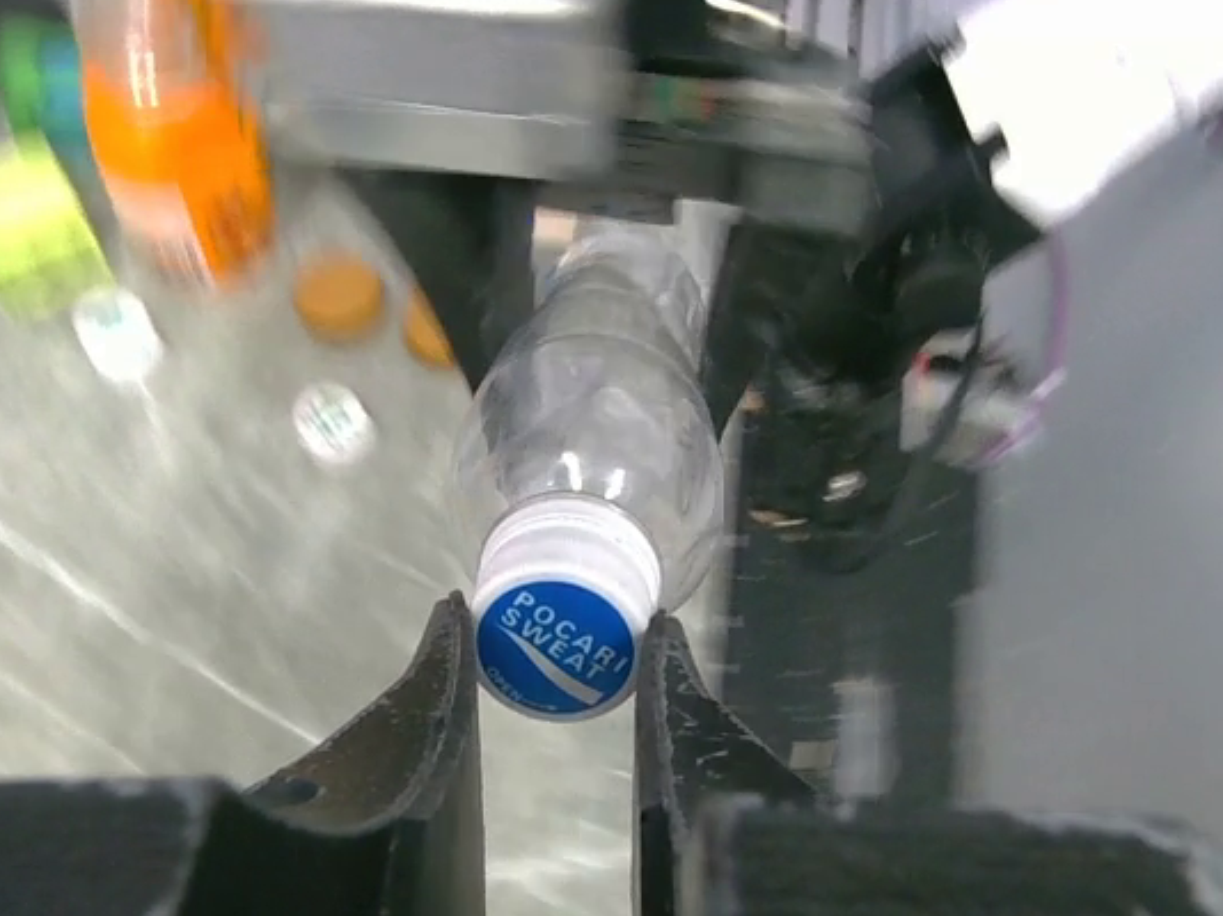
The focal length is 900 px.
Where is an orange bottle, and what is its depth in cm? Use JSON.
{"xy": [172, 133], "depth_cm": 33.4}
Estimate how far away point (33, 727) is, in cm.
32.2
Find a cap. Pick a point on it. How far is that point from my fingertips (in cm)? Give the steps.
Where the fingertips would meet: pixel (579, 630), depth: about 14.9 cm
Cap: pixel (564, 603), depth: about 13.5 cm
Ahead = object depth - fingertip depth = 13.5 - 14.9 = -1.4 cm
Right of the fingertips: about -0.2 cm
Down from the fingertips: about -0.6 cm
Distance = sqrt(ahead^2 + right^2 + down^2) = sqrt((-1.4)^2 + (-0.2)^2 + (-0.6)^2) = 1.5 cm
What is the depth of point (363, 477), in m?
0.384
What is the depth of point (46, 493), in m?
0.355
